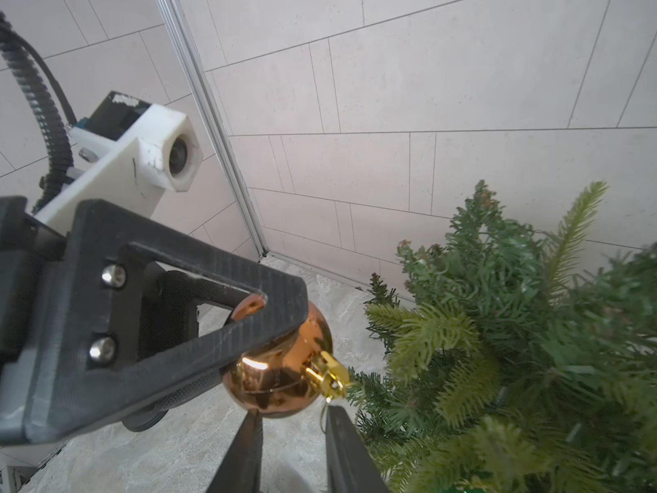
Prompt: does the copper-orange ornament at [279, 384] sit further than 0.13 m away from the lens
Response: no

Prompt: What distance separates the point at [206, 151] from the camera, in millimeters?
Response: Depth: 671 mm.

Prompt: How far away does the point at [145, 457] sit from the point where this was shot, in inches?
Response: 17.7 in, roughly.

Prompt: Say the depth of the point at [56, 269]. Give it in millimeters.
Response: Approximately 80 mm.

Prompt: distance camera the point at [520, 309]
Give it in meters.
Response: Around 0.165 m.

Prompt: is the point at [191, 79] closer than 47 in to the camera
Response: yes

